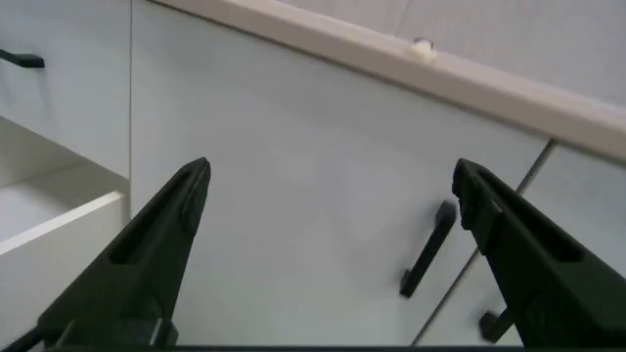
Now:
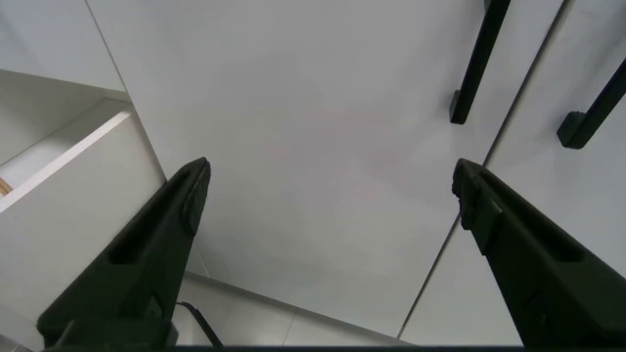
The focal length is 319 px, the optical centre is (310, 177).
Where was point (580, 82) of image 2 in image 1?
[496, 290]
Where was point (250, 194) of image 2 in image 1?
[209, 299]
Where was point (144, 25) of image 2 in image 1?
[173, 143]
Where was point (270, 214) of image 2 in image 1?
[221, 323]
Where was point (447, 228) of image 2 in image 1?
out of view
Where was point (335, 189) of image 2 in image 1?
[290, 317]
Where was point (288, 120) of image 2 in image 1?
[267, 249]
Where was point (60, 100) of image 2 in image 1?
[52, 151]
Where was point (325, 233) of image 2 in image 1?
out of view
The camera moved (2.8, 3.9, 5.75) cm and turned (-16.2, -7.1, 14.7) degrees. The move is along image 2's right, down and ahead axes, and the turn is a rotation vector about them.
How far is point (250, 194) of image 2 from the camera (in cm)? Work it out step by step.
In image 1: (209, 299)
Lens distortion: small
Corrected for the turn = (209, 299) rotated by (16.2, 7.1, -14.7) degrees = (276, 217)
Disparity in x = 276 - 250 = 26 px
Pixels from centre = 276 - 310 = -34 px
Depth = (focal length * move right - pixels from centre * move ahead) / disparity = (319 * 2.8 - (-34) * 5.75) / 26 = (893.2 - (-195.5)) / 26 = 1088.7 / 26 = 41.9 cm
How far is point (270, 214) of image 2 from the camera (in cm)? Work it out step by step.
In image 1: (221, 323)
Lens distortion: small
Corrected for the turn = (221, 323) rotated by (16.2, 7.1, -14.7) degrees = (293, 234)
Disparity in x = 293 - 270 = 23 px
Pixels from centre = 293 - 310 = -17 px
Depth = (focal length * move right - pixels from centre * move ahead) / disparity = (319 * 2.8 - (-17) * 5.75) / 23 = (893.2 - (-97.75)) / 23 = 990.95 / 23 = 43.1 cm
